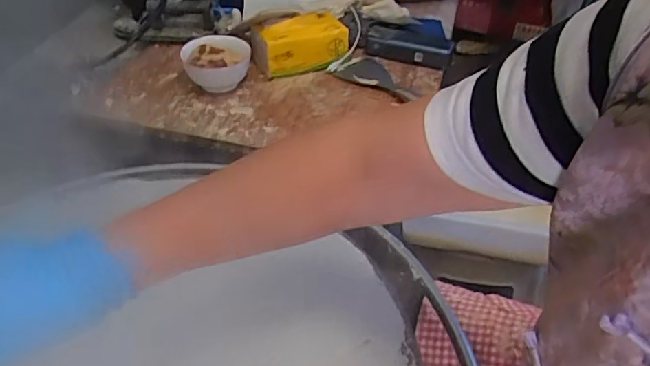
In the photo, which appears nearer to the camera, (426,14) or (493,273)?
(493,273)

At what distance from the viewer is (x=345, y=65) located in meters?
0.956

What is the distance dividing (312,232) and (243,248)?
0.186 ft

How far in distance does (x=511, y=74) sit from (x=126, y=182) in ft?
1.788

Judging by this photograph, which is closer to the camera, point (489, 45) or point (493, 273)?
point (493, 273)

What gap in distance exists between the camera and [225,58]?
901 millimetres

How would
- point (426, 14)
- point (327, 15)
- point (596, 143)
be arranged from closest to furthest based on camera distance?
1. point (596, 143)
2. point (327, 15)
3. point (426, 14)

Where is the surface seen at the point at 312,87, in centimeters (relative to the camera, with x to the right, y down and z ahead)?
(-2.2, -16.7, 90.8)

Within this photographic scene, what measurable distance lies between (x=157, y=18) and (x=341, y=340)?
0.788 m

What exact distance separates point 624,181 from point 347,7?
830 millimetres

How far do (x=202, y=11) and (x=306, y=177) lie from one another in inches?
29.62

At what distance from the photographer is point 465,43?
6.927 feet

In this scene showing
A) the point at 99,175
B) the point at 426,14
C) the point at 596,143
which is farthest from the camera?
the point at 426,14

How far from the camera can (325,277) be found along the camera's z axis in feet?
1.942

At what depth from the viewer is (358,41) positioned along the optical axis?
3.105 ft

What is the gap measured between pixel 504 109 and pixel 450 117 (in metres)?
0.040

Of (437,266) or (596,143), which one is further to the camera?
(437,266)

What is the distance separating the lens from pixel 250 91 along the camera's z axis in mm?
890

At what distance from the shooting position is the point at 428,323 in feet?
2.143

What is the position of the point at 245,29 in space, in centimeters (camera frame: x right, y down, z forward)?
(-14.5, -27.8, 94.8)

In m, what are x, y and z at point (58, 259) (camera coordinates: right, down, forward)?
(-0.170, 0.049, 0.332)

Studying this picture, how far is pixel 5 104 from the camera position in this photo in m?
0.974

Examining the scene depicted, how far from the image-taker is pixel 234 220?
0.369 meters
